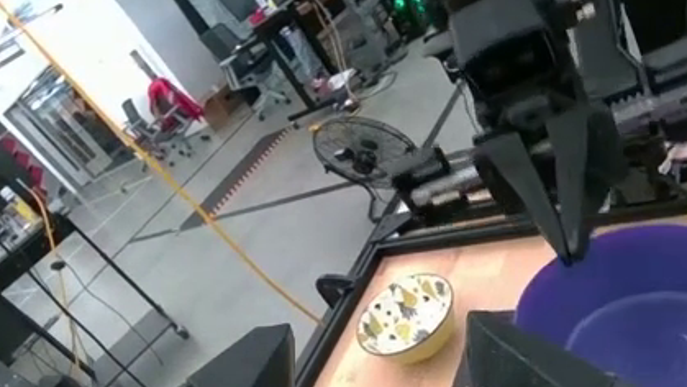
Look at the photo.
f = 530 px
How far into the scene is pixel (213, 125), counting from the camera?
Close to 628.7 centimetres.
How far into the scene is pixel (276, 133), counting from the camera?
Close to 509.1 centimetres.
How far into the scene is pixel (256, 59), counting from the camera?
Close to 552.6 centimetres.
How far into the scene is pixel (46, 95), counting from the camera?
Close to 513.9 centimetres.
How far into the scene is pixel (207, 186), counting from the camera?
Close to 505.0 centimetres.
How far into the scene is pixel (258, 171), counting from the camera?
Close to 449.9 centimetres.
